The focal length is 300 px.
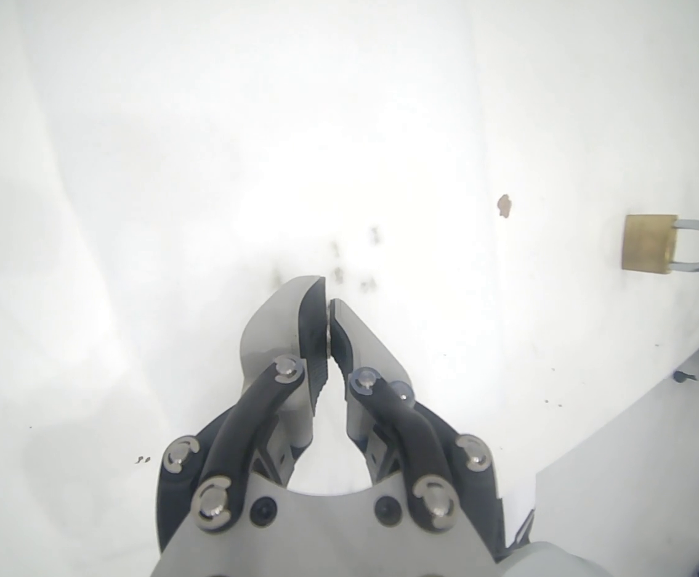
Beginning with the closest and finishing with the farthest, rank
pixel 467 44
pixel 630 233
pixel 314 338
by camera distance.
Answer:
pixel 314 338 → pixel 467 44 → pixel 630 233

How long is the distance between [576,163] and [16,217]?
0.31 m

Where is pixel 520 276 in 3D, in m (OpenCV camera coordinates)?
(0.118, -0.008, 0.206)

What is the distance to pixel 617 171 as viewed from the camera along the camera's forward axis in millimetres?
223

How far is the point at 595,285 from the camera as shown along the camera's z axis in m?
0.24

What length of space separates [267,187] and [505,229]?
5.91 inches

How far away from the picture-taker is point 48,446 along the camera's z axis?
0.388ft

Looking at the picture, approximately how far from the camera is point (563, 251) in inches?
8.54

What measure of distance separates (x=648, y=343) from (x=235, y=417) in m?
0.39

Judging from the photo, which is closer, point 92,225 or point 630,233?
point 92,225

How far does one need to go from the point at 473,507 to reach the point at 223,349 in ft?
0.40

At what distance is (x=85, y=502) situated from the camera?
0.419ft

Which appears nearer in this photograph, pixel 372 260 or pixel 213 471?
pixel 213 471

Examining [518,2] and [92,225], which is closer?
[92,225]

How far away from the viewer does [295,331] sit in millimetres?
102

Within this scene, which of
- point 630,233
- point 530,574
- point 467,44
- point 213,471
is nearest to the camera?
point 213,471

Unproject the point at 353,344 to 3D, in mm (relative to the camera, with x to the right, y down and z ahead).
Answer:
(1, 20, 104)

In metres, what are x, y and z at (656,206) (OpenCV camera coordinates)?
(0.266, -0.072, 0.249)

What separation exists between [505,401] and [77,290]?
0.899ft

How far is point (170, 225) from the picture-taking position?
124 millimetres

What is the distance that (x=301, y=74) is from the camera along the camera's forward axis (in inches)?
5.27

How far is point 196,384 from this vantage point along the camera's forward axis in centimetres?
13.9

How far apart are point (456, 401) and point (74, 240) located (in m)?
0.23
